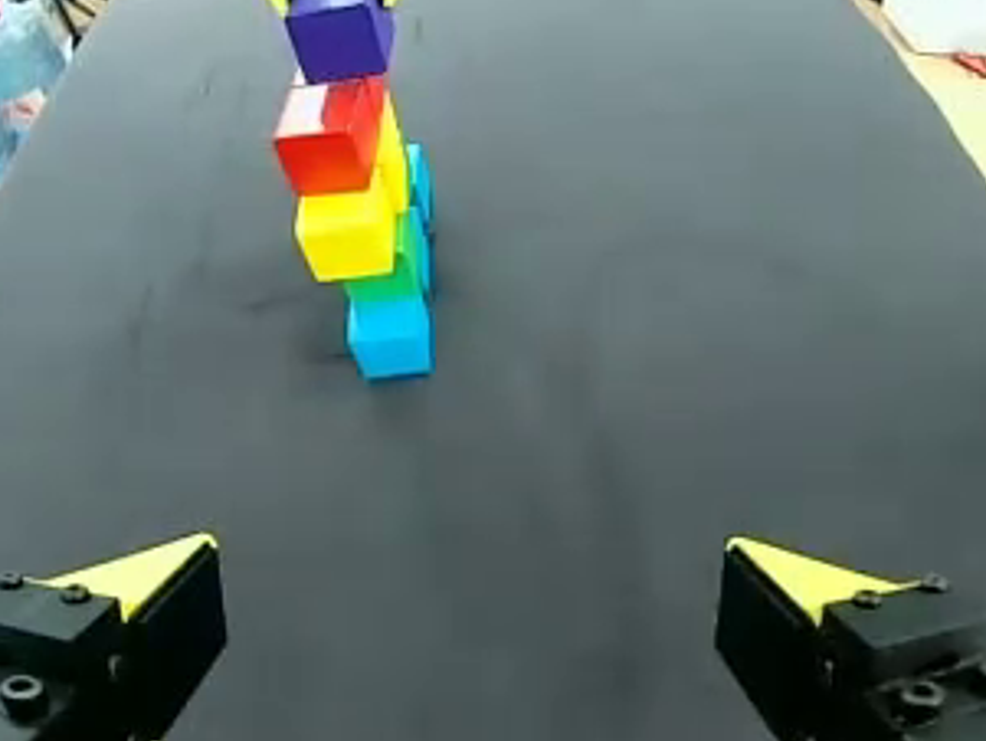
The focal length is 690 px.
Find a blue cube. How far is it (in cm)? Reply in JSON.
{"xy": [388, 329], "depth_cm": 28.8}
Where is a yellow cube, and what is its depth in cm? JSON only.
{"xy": [345, 231], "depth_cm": 25.0}
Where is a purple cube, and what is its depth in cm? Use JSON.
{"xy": [339, 21], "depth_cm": 21.9}
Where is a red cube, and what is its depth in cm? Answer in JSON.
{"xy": [329, 119], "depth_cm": 23.8}
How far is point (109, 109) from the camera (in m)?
0.486
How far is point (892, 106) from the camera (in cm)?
37.4
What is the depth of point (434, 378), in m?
0.309
